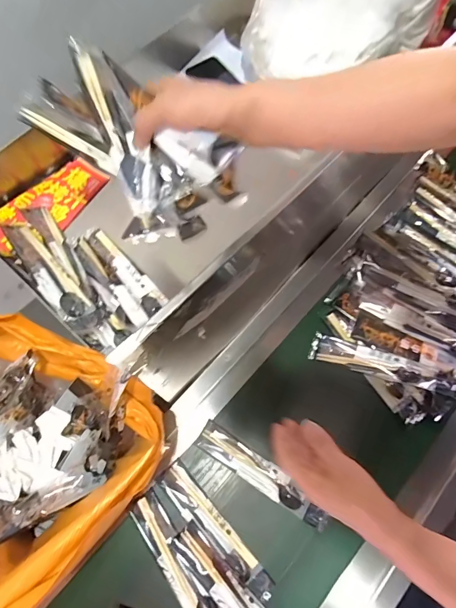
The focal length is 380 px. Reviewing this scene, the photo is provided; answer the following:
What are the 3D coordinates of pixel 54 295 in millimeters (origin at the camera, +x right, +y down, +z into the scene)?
(-255, -13, 565)

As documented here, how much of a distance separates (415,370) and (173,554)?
0.493m

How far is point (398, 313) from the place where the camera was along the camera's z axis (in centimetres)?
70.4

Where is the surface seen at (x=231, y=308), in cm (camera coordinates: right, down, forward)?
(0.6, 0.9, 74.9)

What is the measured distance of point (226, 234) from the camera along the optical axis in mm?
723

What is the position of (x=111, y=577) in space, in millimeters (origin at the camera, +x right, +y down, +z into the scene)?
(-174, 410, 576)

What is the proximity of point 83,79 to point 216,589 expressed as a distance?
2.253 feet

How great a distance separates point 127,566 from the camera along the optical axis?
0.583 metres

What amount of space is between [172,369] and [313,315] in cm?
28.0

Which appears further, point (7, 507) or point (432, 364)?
point (432, 364)

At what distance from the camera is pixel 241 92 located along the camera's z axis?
327 mm

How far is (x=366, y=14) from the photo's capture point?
0.622 metres

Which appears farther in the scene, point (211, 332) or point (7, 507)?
point (211, 332)

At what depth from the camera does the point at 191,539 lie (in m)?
0.593

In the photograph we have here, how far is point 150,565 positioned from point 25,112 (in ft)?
2.096

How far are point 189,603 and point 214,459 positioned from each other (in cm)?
20.1

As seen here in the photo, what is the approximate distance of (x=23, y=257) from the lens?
59.9 centimetres

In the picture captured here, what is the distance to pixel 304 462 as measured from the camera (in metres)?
0.412

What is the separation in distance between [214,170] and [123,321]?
0.967 ft

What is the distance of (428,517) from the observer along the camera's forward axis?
0.608m

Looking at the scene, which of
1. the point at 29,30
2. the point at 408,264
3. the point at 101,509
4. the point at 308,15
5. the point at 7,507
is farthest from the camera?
the point at 29,30

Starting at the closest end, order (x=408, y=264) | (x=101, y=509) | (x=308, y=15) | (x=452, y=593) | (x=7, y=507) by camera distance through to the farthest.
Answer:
1. (x=452, y=593)
2. (x=101, y=509)
3. (x=7, y=507)
4. (x=308, y=15)
5. (x=408, y=264)
